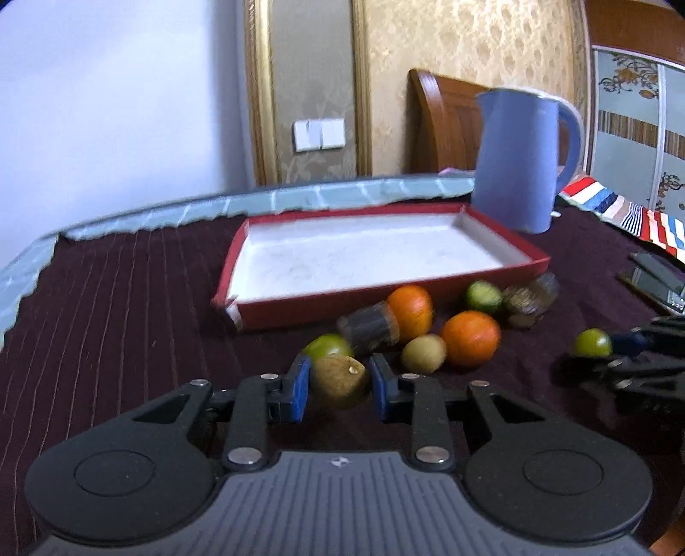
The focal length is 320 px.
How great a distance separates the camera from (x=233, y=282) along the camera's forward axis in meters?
0.29

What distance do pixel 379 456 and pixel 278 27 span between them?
1.03 m

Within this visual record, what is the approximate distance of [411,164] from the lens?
47.49 inches

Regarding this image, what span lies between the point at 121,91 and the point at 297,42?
53.6 centimetres

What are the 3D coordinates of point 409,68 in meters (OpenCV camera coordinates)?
(0.271, -0.826, 1.012)

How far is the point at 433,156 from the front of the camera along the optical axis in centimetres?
109.7

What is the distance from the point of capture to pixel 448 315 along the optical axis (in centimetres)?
27.0

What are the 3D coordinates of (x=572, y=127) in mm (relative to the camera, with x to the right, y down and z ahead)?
(400, -269, 396)

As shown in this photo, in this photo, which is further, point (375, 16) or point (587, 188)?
point (587, 188)

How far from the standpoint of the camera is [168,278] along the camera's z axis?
13.54 inches

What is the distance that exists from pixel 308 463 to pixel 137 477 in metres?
0.04

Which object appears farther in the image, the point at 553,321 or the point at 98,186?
the point at 98,186

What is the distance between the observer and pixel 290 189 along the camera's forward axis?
641 millimetres

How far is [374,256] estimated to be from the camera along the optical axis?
0.37 meters

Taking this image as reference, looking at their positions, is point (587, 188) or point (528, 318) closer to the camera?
point (528, 318)

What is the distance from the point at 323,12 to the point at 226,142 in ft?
1.72

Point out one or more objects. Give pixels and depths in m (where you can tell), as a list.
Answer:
- striped fabric [620,209]
- wooden headboard [445,124]: 1.069 m
- tan-brown round fruit [340,380]: 0.134 m

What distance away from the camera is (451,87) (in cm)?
107.5
